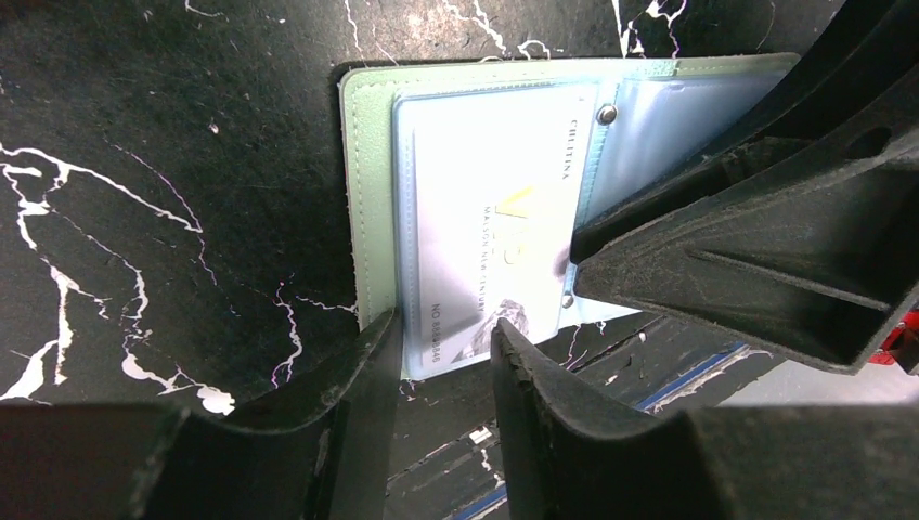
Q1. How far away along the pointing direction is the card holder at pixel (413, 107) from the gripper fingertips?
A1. Roughly 2.3 cm

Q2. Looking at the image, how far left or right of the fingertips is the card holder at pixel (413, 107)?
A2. 0.7 cm left

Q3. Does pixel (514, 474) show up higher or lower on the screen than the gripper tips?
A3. Lower

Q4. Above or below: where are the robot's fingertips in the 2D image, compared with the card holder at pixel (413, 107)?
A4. Below

